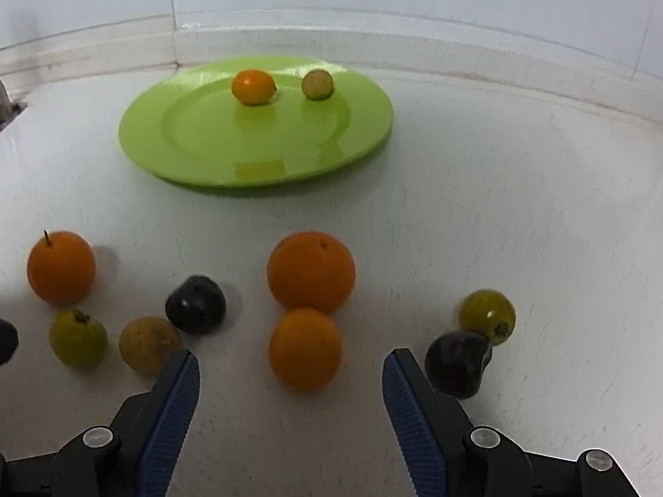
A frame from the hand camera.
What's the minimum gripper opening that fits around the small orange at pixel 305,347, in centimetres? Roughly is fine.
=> 3cm
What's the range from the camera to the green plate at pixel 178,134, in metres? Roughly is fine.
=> 0.31m
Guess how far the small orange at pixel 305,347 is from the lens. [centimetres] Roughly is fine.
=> 16cm
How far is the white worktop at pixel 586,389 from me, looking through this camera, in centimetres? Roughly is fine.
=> 16cm
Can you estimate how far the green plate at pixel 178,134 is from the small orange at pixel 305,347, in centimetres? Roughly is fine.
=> 22cm
